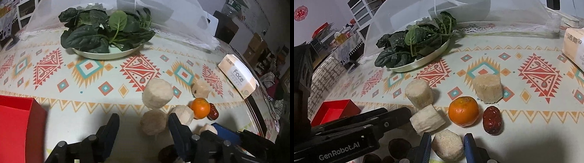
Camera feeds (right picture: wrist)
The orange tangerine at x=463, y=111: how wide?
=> ~34 millimetres
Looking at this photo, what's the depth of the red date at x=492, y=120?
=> ~127 millimetres
